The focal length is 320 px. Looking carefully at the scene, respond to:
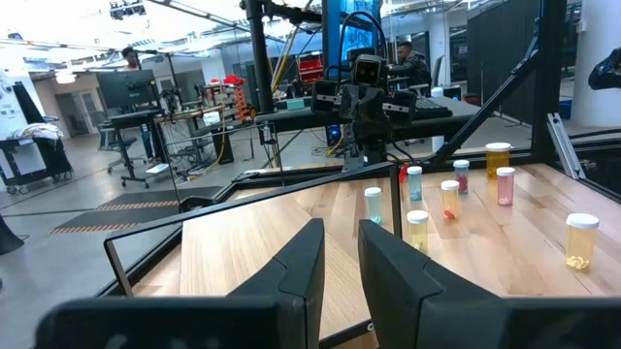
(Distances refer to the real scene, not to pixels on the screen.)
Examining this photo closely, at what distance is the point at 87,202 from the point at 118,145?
3.509ft

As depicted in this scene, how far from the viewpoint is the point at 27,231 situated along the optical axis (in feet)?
9.506

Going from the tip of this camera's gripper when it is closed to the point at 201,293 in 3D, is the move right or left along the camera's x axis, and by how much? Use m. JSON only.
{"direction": "left", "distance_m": 0.119}

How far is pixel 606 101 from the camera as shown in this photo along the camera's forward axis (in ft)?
9.551

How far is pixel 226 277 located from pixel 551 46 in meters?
0.706

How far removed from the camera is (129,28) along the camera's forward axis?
4.127 meters

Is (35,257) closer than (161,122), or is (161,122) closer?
(35,257)

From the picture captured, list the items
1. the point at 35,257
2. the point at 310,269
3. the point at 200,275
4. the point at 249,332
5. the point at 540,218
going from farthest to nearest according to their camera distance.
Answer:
the point at 35,257
the point at 540,218
the point at 200,275
the point at 310,269
the point at 249,332

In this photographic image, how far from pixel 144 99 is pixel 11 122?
162.1 centimetres

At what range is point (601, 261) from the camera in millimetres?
367

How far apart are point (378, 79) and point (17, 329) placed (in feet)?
7.541

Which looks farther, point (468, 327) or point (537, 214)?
point (537, 214)

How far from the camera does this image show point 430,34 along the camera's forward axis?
12.525 ft

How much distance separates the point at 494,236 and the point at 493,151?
0.211 metres

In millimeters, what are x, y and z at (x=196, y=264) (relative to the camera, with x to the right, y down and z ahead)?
(-132, 99, 355)

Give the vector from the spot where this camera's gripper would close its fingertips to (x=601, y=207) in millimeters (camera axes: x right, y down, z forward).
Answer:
(423, 27, 359)

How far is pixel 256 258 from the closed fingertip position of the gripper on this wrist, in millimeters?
256

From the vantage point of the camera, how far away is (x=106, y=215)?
114.58 inches

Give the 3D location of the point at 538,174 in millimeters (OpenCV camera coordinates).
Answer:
(425, -6, 588)

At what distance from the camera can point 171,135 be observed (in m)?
4.051

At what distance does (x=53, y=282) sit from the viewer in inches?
80.49

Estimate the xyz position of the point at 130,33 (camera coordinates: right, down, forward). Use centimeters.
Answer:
(-244.2, -192.4, 415.7)

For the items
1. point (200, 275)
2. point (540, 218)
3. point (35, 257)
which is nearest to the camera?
point (200, 275)

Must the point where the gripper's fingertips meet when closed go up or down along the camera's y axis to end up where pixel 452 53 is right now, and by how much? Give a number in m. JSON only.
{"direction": "up", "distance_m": 1.560}

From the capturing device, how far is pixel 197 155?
12.755 feet

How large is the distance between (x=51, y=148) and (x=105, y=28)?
1830mm

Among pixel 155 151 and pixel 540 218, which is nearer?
pixel 540 218
